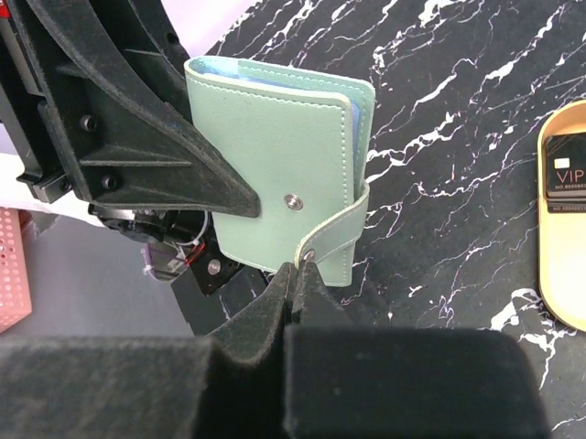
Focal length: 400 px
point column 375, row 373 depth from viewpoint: 3 cm
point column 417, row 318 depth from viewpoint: 38 cm
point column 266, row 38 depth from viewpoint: 59 cm
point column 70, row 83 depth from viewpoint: 16 cm
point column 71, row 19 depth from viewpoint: 15 cm
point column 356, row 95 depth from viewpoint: 15 cm
